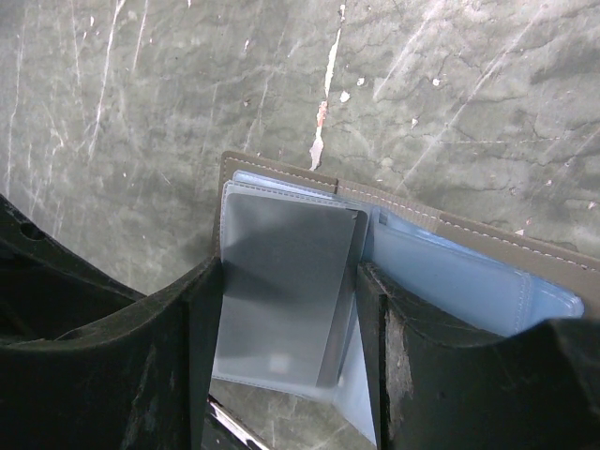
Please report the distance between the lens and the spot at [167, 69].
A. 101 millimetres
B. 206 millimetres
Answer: B
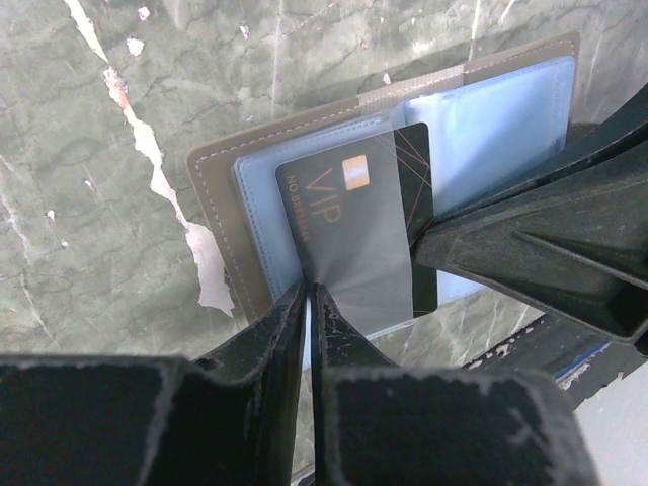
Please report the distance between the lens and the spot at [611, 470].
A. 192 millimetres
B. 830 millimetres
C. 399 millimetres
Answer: C
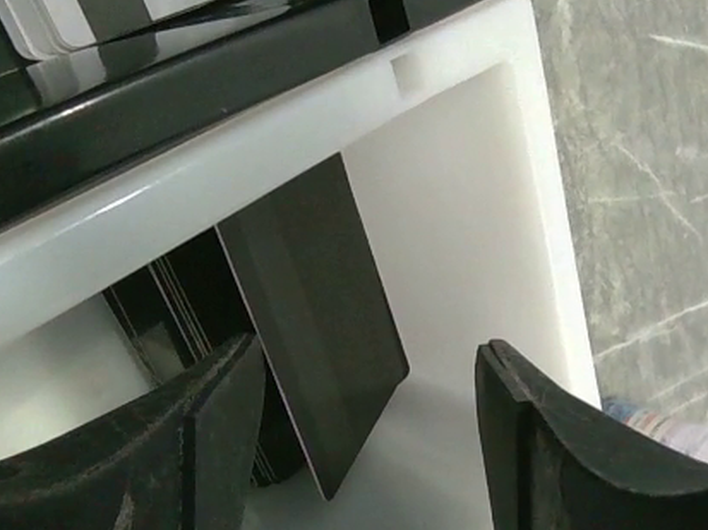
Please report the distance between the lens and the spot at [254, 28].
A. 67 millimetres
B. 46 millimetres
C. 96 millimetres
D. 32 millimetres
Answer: C
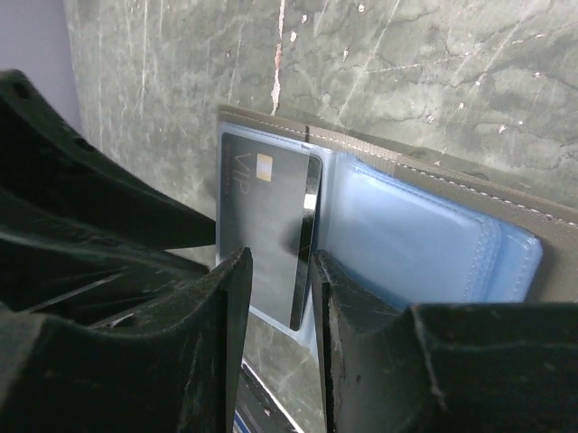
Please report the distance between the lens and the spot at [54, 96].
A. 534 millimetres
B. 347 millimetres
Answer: A
